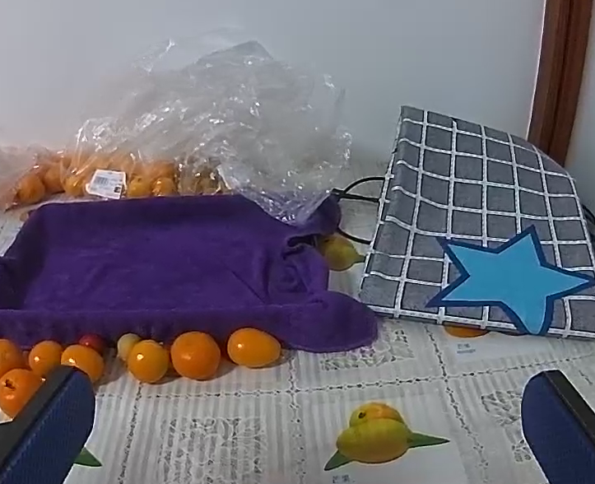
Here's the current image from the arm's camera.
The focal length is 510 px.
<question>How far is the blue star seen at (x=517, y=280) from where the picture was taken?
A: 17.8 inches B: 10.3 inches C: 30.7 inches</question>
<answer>A</answer>
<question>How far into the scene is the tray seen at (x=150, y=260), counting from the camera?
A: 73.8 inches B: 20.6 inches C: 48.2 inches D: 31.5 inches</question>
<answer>B</answer>
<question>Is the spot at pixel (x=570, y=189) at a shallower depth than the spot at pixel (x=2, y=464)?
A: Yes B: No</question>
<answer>B</answer>
